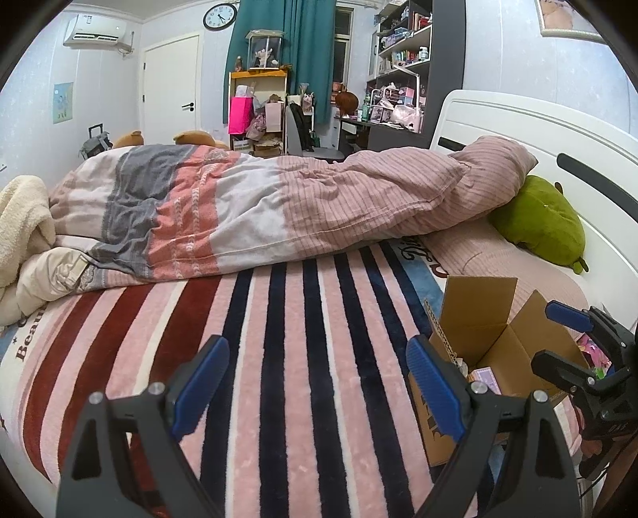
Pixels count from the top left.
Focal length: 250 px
- 3D dist the spot at pixel (158, 393) to the bunched duvet located at (278, 207) (cm): 46.9
- farther item, the spot at pixel (190, 122) vs the bunched duvet located at (278, 207): spot at pixel (190, 122)
- the spot at pixel (224, 104) distance from lens (cm): 213.6
- distance from camera to the spot at pixel (290, 204) (cm): 49.6
- true distance the spot at pixel (331, 442) to the spot at pixel (190, 122) (cm): 322.6
- far object the spot at pixel (331, 442) vs the spot at pixel (382, 405): spot at pixel (382, 405)
- the spot at pixel (158, 393) depth from viewpoint (cm): 6.3
